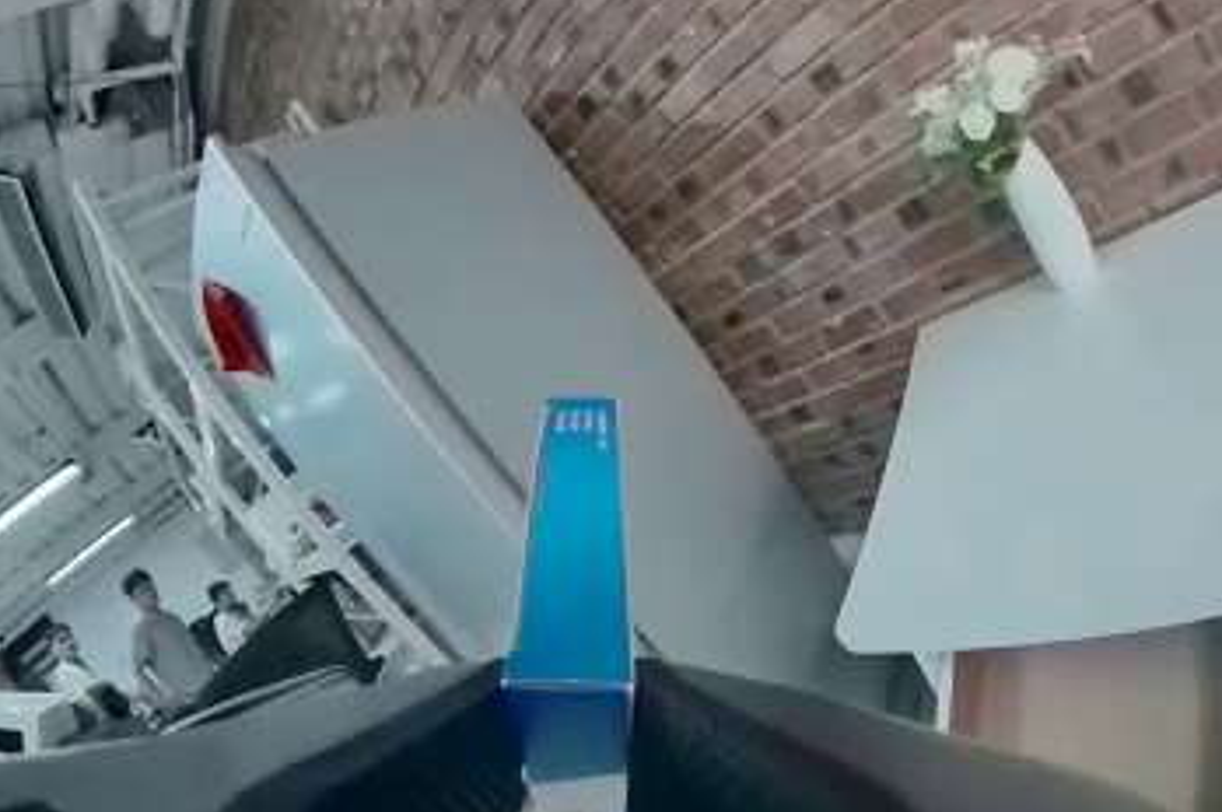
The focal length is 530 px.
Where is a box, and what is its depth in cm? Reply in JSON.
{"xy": [572, 551], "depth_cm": 10.9}
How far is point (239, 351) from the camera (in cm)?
73.6
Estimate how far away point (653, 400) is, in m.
0.84
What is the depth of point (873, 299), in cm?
80.2
